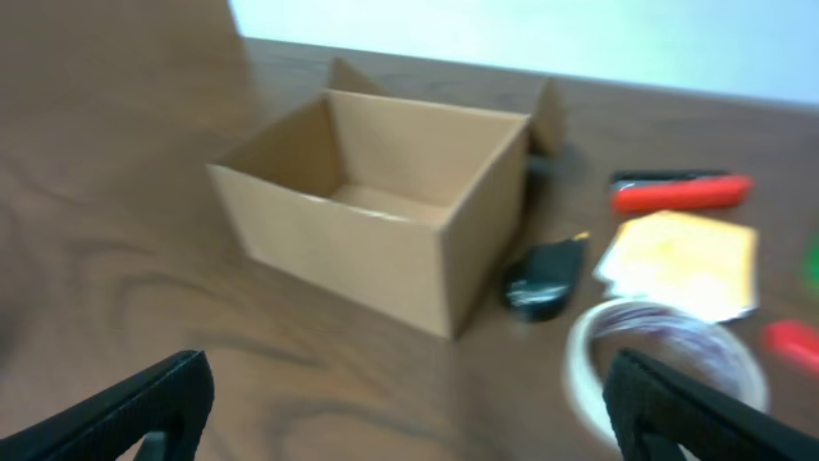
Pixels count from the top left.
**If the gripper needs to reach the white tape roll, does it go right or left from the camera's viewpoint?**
right

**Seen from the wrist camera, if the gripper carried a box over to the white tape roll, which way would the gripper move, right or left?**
right

